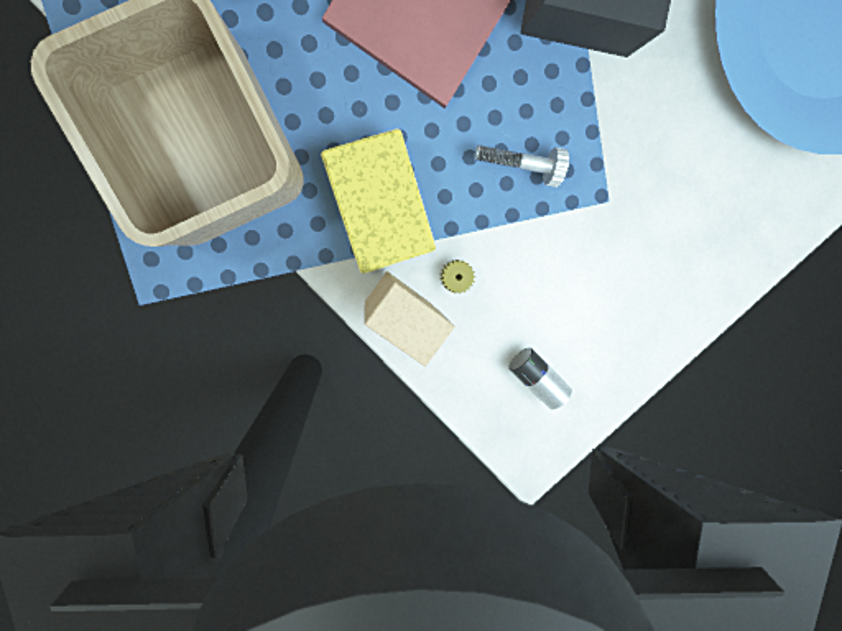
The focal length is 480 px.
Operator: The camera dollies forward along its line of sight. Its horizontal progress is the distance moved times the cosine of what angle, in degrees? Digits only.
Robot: 79
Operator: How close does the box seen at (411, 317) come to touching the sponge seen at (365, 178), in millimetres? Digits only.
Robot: 6
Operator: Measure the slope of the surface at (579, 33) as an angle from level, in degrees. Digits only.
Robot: 90
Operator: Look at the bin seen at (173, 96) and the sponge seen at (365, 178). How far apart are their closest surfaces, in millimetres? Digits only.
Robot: 19
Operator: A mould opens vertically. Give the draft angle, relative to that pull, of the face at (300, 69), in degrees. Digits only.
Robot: 90
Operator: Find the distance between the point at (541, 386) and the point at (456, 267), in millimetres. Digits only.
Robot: 120
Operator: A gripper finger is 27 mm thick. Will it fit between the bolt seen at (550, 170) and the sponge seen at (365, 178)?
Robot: yes
